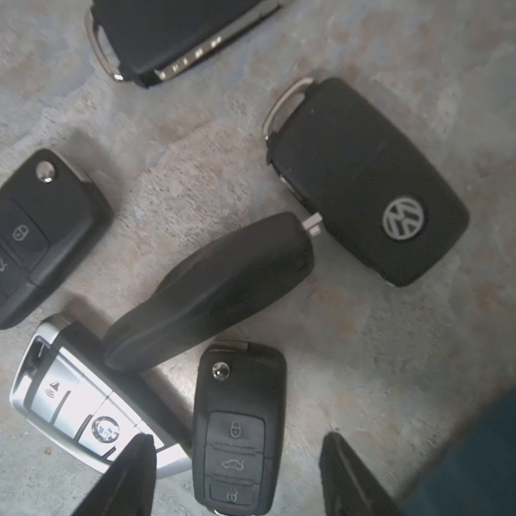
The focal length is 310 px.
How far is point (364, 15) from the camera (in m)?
0.107
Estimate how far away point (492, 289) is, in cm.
11.7
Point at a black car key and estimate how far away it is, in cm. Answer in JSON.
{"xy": [46, 218], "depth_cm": 11.1}
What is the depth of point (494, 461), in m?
0.113
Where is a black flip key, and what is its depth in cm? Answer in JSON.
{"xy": [345, 160], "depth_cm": 9.9}
